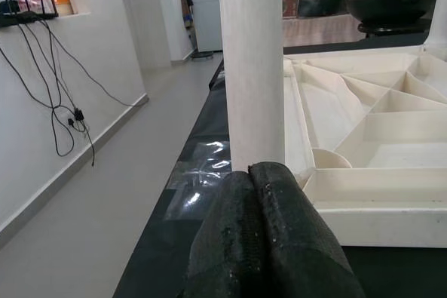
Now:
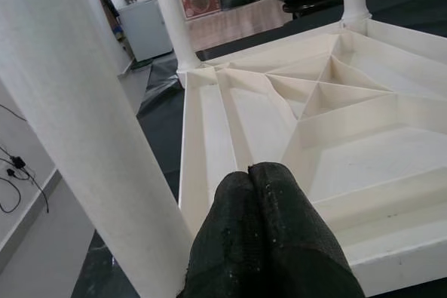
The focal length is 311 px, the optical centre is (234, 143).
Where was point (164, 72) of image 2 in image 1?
hidden
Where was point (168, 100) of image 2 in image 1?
hidden
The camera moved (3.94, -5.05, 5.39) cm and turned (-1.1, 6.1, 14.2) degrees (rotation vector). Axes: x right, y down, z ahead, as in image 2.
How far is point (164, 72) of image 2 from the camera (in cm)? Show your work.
Same point in image 1: hidden, so can't triangulate
Depth ~ 72.6 cm
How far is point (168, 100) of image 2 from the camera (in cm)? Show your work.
Same point in image 1: hidden, so can't triangulate
Depth ~ 56.5 cm
